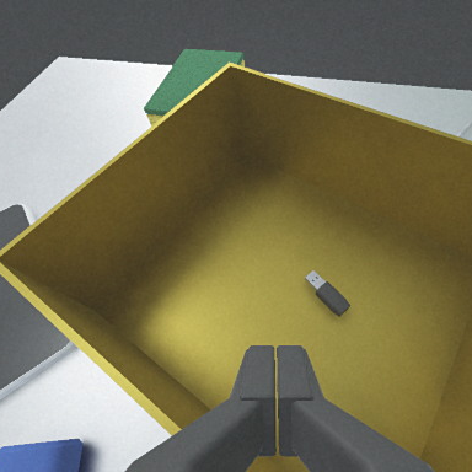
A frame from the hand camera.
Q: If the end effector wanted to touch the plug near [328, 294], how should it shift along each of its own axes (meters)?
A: 0.035 to the right / 0.005 up / 0.084 forward
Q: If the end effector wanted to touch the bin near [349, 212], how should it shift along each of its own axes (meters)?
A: 0.061 to the right / 0.059 up / 0.134 forward
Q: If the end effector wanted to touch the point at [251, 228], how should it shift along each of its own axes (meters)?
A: 0.019 to the left / 0.046 up / 0.129 forward
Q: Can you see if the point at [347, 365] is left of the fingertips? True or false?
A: false
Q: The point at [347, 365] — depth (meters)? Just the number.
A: 0.181
